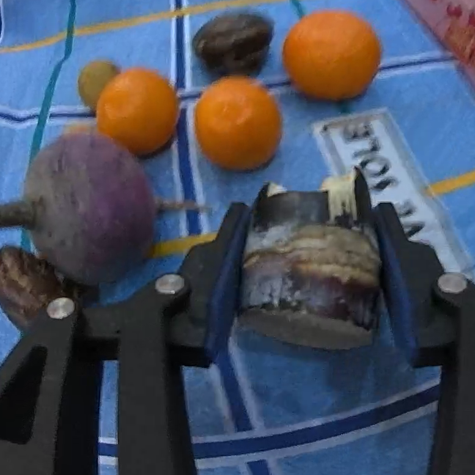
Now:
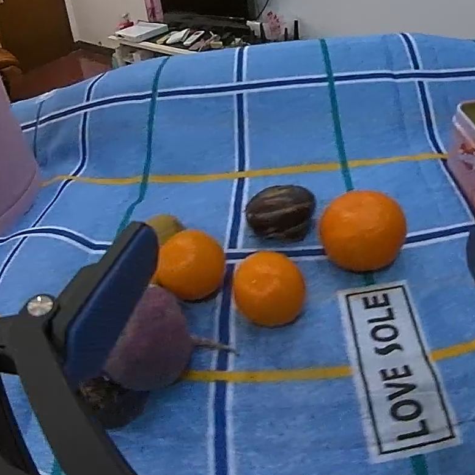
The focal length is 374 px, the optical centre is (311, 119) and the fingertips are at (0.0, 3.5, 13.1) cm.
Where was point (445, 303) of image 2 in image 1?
[432, 133]
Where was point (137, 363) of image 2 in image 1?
[100, 240]
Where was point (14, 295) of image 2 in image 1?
out of view
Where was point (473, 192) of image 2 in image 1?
[439, 24]
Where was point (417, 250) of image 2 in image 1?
[389, 80]
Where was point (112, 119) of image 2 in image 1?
out of view
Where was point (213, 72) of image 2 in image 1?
out of view
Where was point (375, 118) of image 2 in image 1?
out of view
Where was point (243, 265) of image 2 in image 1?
[203, 99]
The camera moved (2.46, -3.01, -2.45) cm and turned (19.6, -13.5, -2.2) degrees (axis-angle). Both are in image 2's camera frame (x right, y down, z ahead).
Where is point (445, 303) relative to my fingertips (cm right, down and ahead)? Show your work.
Match in image 1: (432, 133)
Lens distortion: too large to triangulate
Depth by eye ≈ 16.6 cm
Right of the camera ≈ 6.8 cm
Down from the camera ≈ 9.4 cm
From the fingertips = (right, down, depth) - fingertips = (6.8, 9.4, 16.6) - (0.0, 3.5, 13.1) = (6.8, 5.9, 3.5) cm
Would the fingertips close on that exact spot? no
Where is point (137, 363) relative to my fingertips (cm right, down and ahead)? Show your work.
Match in image 1: (100, 240)
Lens distortion: too large to triangulate
Depth by eye ≈ 11.2 cm
Right of the camera ≈ -6.8 cm
Down from the camera ≈ 9.6 cm
From the fingertips = (right, down, depth) - fingertips = (-6.8, 9.6, 11.2) - (0.0, 3.5, 13.1) = (-6.8, 6.1, -1.9) cm
Would the fingertips close on that exact spot? no
